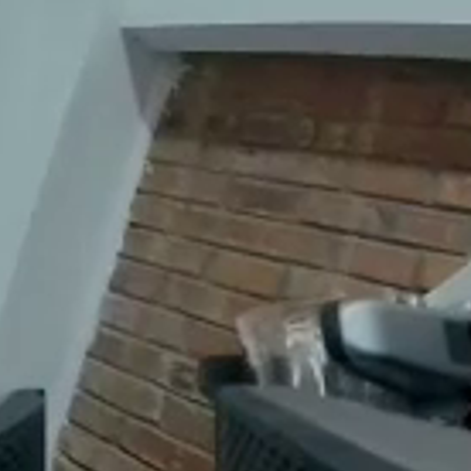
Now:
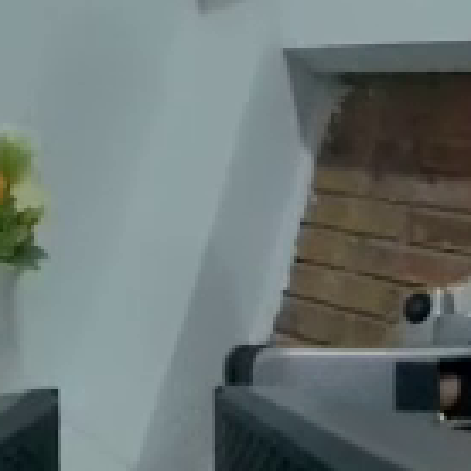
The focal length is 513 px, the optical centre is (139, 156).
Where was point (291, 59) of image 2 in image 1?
[129, 37]
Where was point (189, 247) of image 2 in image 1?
[18, 208]
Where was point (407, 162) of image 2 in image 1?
[232, 135]
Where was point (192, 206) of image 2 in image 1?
[23, 170]
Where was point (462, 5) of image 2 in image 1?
out of view
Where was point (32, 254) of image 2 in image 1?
out of view
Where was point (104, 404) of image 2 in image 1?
out of view
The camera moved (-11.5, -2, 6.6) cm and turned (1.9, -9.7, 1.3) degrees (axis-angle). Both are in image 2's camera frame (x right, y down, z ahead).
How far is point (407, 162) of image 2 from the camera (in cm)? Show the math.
Same point in image 1: (232, 135)
Lens distortion: too large to triangulate
Depth ~ 71.9 cm
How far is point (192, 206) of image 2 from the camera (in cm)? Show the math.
Same point in image 1: (23, 170)
Lens distortion: small
Without the rotation = (23, 170) rotated by (-1.9, 9.7, -1.3) degrees = (112, 188)
Disparity in x = 112 - 192 = -80 px
Pixels from centre = 112 - 139 = -27 px
Depth = (focal length * move right - pixels from centre * move ahead) / disparity = (513 * (-11.5) - (-27) * 6.6) / (-80) = (-5899.5 - (-178.2)) / (-80) = -5721.3 / (-80) = 71.5 cm
